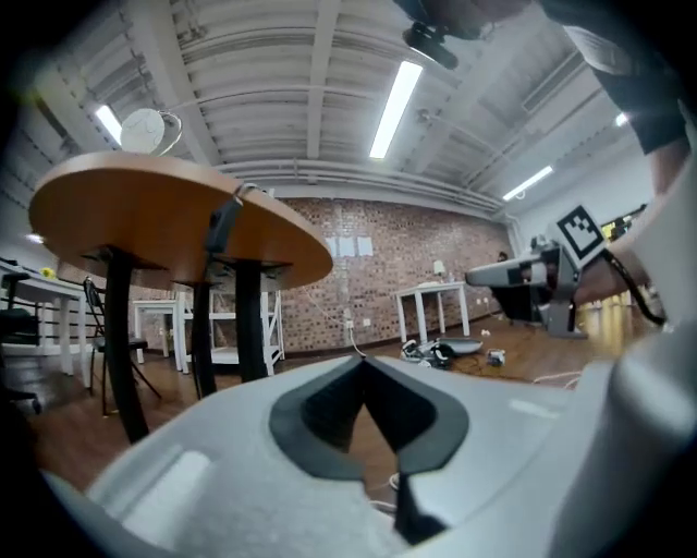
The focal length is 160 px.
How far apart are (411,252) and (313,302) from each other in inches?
64.11

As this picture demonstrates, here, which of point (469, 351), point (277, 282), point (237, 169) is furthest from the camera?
point (237, 169)

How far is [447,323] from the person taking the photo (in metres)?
2.32

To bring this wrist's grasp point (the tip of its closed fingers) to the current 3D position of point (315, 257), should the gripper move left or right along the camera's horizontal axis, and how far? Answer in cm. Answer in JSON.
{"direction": "left", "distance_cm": 10.4}

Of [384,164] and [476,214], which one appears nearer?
[384,164]

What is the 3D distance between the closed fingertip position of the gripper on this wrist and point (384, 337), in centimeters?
213.2

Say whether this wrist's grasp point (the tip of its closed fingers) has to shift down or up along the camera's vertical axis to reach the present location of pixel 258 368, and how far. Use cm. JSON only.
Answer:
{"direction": "down", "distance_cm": 19.5}

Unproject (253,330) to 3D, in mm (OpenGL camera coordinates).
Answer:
(-270, -148, -378)

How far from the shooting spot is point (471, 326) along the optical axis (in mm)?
2189

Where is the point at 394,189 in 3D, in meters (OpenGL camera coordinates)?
(0.708, 1.526, -2.626)

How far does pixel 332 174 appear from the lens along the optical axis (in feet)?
6.64

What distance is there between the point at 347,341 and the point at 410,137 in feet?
9.63

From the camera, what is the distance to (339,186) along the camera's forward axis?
93.41 inches

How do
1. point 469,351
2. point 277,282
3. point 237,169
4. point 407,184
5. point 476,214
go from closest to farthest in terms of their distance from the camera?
point 277,282 → point 469,351 → point 237,169 → point 407,184 → point 476,214

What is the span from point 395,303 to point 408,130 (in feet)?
7.99

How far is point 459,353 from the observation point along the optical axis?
1.18 meters

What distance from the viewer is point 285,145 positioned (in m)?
1.78

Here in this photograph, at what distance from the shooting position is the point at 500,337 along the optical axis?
1.35 metres

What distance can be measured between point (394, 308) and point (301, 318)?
1.24 metres

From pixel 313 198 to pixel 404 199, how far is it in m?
1.56

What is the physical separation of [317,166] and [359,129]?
766mm

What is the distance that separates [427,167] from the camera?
2.37m

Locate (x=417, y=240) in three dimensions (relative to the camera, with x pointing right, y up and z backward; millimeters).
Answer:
(1027, 571, -2515)

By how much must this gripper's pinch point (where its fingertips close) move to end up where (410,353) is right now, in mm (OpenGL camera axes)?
(488, -651, -1218)

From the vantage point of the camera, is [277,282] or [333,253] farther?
[333,253]

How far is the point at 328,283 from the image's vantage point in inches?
80.50

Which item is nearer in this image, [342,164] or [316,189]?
[342,164]
